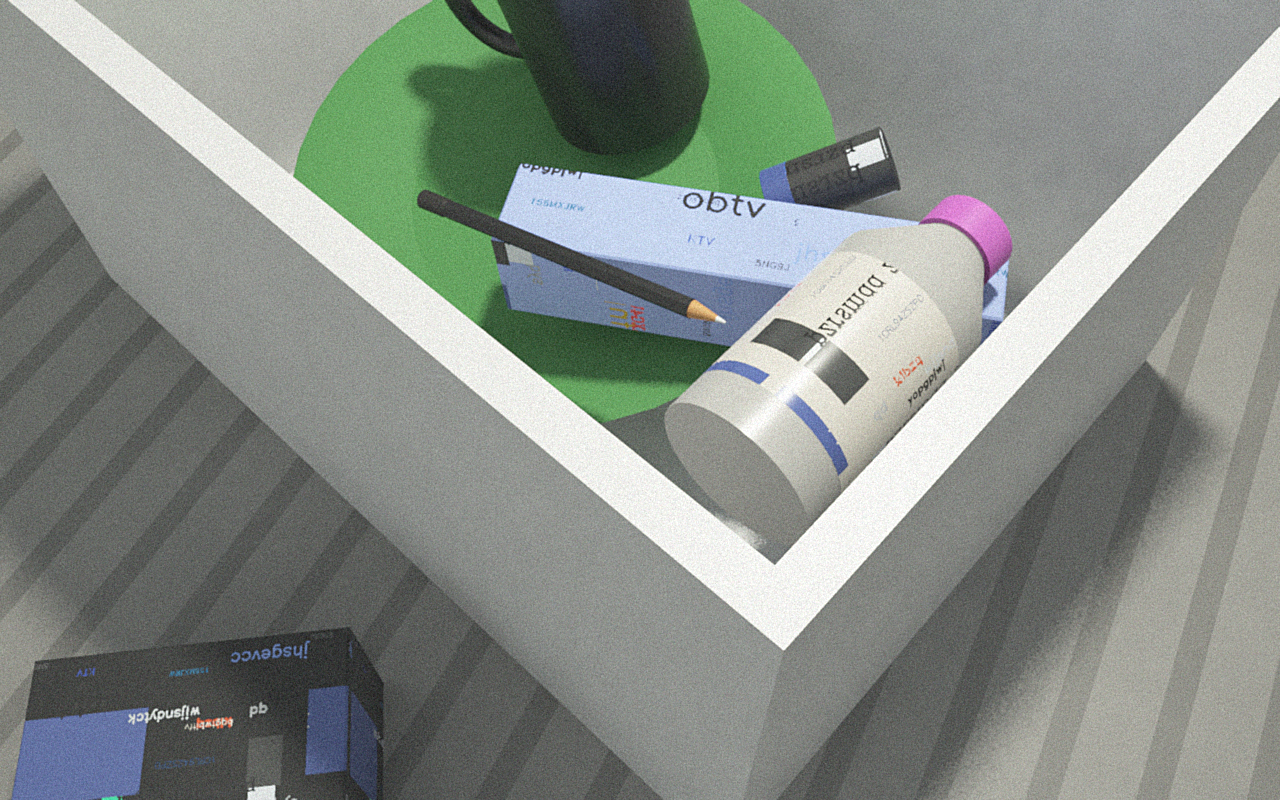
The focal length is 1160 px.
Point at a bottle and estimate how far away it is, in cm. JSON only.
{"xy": [838, 368], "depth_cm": 33.4}
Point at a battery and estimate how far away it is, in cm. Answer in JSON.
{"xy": [835, 174], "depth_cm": 44.6}
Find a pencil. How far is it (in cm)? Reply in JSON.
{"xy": [566, 257], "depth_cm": 40.4}
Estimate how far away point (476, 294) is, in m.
0.490
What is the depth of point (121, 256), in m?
0.509
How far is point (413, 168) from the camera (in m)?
0.518
